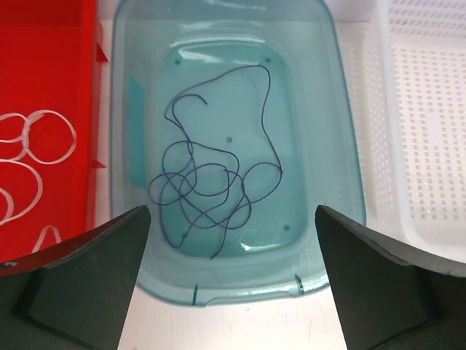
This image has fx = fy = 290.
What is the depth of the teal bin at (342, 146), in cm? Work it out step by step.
Real span ≈ 25.2 cm
Opposite edges: (111, 153), (357, 153)
Span in the image = 357 − 111 = 246 px
Depth = focal length × real span / span in the image = 290 × 25.2 / 246 = 29.7 cm
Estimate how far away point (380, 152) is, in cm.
32.6
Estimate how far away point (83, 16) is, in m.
0.314
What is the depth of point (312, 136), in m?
0.370
